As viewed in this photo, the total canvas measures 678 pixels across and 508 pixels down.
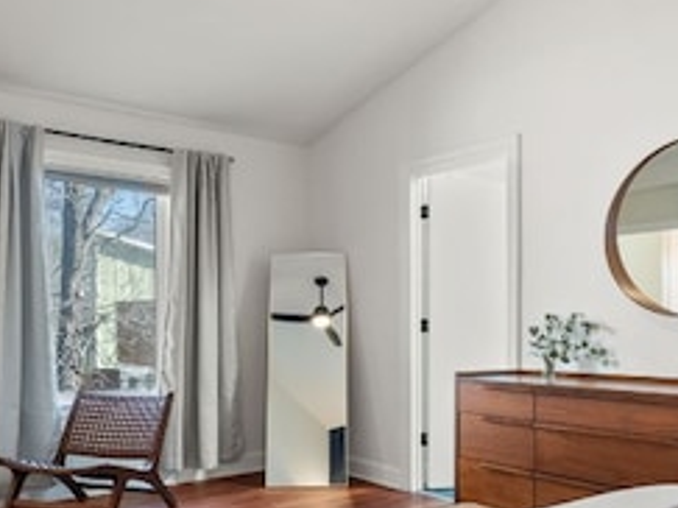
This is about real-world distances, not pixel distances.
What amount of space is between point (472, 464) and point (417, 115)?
7.13ft

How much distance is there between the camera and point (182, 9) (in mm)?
3855

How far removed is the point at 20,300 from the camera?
4045 millimetres

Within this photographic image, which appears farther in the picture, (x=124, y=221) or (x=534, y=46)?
(x=124, y=221)

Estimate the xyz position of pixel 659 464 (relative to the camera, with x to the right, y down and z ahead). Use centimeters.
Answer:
(122, 81, 281)

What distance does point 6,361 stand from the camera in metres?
3.95

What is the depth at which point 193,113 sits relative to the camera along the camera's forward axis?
4793 mm

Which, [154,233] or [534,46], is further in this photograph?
[154,233]

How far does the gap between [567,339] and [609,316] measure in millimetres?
230

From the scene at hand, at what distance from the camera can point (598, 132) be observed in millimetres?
3710

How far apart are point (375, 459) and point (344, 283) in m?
1.18

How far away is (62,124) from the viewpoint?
440cm

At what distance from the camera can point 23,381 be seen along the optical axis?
4.04 metres

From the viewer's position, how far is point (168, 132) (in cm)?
483

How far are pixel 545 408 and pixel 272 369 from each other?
2.15 m

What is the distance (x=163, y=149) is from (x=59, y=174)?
2.14 ft

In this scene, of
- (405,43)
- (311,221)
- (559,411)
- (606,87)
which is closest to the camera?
(559,411)

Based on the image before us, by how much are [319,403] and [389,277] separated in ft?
3.03

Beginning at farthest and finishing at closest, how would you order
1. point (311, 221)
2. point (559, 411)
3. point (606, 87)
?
1. point (311, 221)
2. point (606, 87)
3. point (559, 411)

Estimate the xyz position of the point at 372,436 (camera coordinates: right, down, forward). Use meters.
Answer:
(0.21, 1.21, 4.80)

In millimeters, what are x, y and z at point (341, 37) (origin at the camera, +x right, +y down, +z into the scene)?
(8, -1185, 4324)

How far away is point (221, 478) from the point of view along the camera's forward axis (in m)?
4.78

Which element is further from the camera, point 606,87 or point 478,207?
point 478,207
